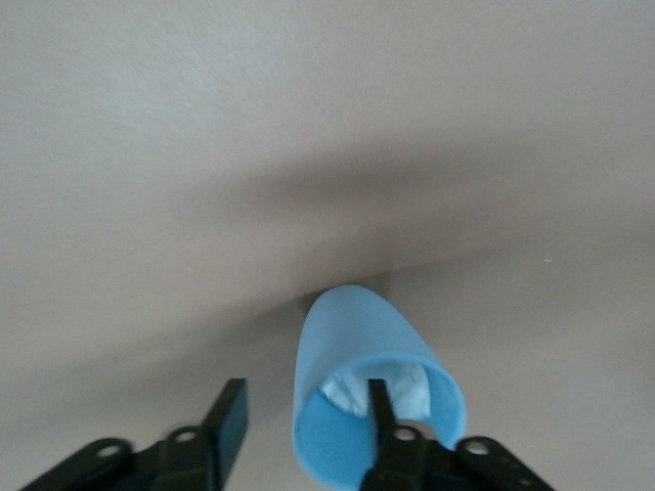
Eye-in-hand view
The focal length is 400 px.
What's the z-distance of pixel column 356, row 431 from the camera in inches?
about 8.5 inches
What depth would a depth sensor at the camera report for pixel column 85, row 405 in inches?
about 10.7 inches
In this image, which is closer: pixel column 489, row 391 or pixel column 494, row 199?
pixel column 494, row 199
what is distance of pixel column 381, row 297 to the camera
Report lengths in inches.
about 10.7 inches
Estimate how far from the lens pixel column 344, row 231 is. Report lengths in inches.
about 10.0 inches
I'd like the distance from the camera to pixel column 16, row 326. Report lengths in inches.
about 9.8 inches
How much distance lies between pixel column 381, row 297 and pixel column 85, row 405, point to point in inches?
about 8.6 inches
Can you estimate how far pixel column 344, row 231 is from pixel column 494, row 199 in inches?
about 4.0 inches
